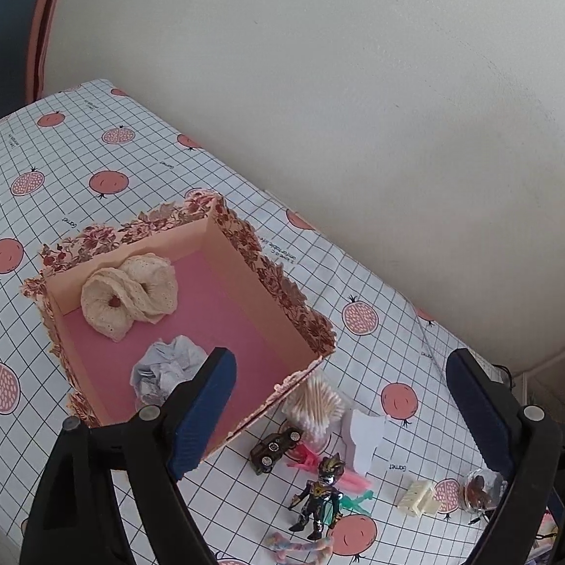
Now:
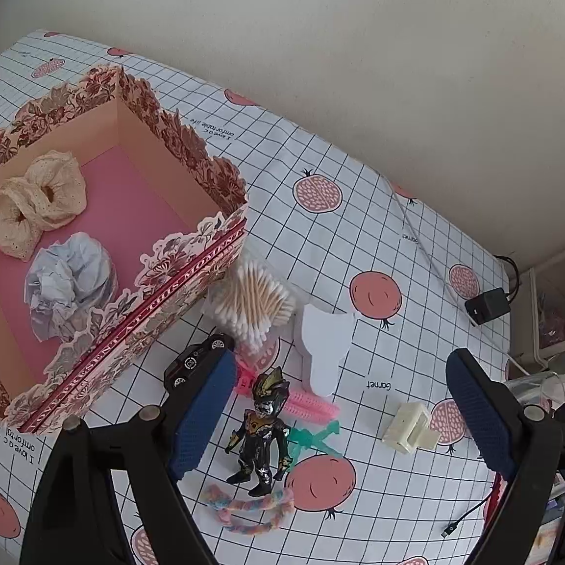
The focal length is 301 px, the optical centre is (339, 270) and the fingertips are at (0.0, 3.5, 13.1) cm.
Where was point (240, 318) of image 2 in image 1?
[310, 417]
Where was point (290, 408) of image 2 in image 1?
[339, 481]
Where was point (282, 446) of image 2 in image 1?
[336, 506]
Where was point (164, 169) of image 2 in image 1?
[252, 294]
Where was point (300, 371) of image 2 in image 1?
[344, 455]
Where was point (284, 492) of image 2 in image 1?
[329, 539]
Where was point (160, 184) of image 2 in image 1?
[243, 302]
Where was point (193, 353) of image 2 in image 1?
[275, 440]
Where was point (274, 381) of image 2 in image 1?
[335, 462]
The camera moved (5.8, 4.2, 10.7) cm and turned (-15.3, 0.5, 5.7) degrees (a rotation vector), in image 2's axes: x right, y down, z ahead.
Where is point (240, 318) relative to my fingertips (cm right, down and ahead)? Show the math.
Same point in image 1: (310, 417)
Lens distortion: large, but it has little effect on this depth
Without the rotation = (310, 417) rotated by (15.3, -0.5, -5.7) degrees = (320, 329)
Shift in x = 320 − 240 = 80 px
Pixels from centre = 320 − 339 = -19 px
Depth = (focal length × move right − pixels from centre × move ahead) ÷ shift = (301 × 5.8 − (-19) × 10.7) ÷ 80 = (1745.8 − (-203.3)) ÷ 80 = 1949.1 ÷ 80 = 24.4 cm
Right of the camera ≈ -8.4 cm
Down from the camera ≈ 4.1 cm
Offset = (right, down, depth) − fingertips = (-8.4, 4.1, 24.4) − (0.0, 3.5, 13.1) = (-8.4, 0.6, 11.3) cm
Is that point where the fingertips would close? no
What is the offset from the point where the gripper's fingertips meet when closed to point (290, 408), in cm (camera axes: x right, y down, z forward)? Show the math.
Same point in image 1: (339, 481)
Lens distortion: too large to triangulate
Estimated depth ≈ 22.9 cm
Right of the camera ≈ -4.0 cm
Down from the camera ≈ 11.5 cm
Offset = (right, down, depth) − fingertips = (-4.0, 11.5, 22.9) − (0.0, 3.5, 13.1) = (-4.0, 8.0, 9.8) cm
Is that point where the fingertips would close? no
